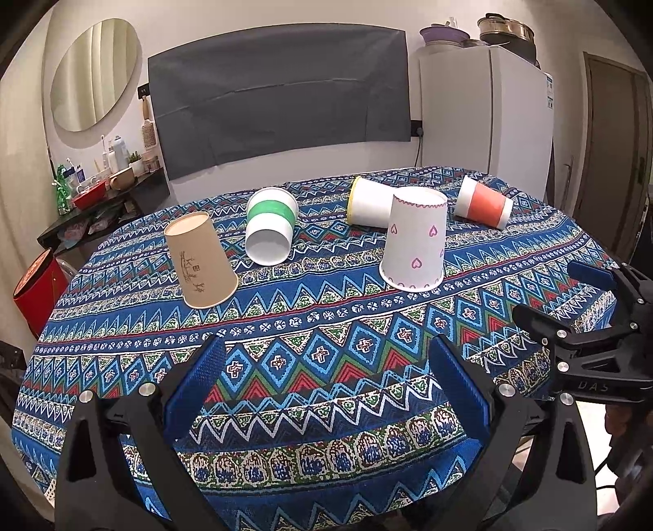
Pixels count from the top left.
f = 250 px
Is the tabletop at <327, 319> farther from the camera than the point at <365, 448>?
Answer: yep
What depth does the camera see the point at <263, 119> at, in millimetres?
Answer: 890 mm
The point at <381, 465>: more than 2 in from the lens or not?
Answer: yep
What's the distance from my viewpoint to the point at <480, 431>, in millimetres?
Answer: 55 mm
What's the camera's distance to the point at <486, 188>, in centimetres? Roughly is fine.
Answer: 32 cm
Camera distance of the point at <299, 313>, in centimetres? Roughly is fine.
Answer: 23 cm
